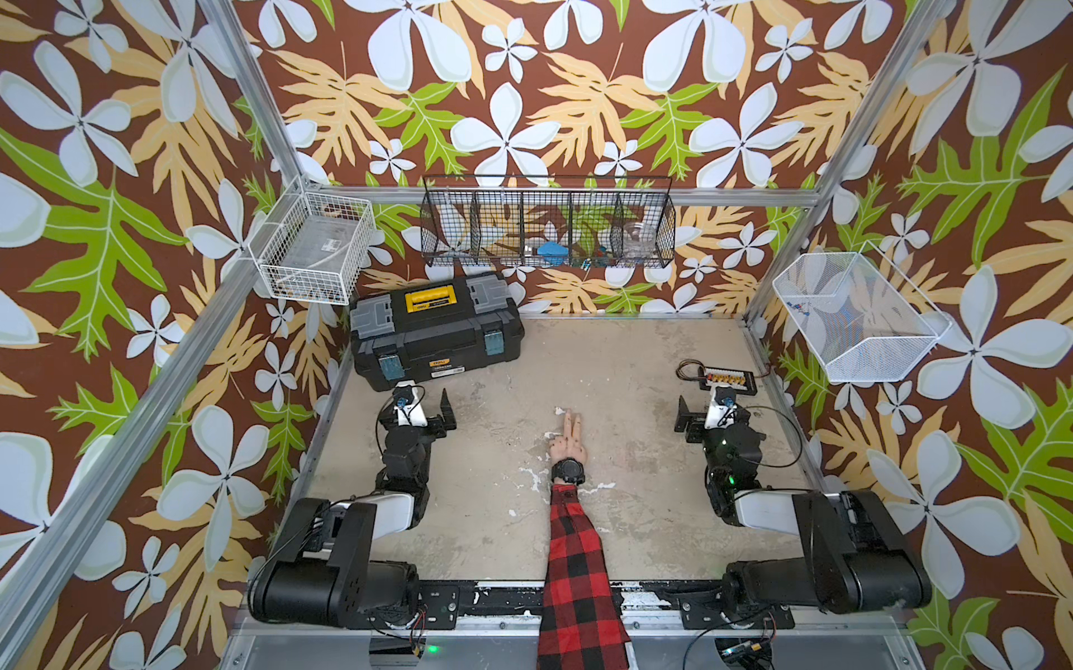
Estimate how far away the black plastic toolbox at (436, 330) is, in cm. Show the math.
Physical size ≈ 24.1 cm
Endpoints: (426, 283), (445, 376)
Size in the image = √((445 − 426)² + (376 − 283)²) = 95 px
Focal length ≈ 410 px
Distance from the camera = focal length × physical size / size in the image = 410 × 24.1 / 95 = 104.0 cm
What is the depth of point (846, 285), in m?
0.88
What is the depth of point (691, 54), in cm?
74.7
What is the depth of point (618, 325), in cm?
121.6
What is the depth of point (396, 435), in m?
0.69
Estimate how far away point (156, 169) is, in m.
0.59
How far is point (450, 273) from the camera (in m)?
1.15
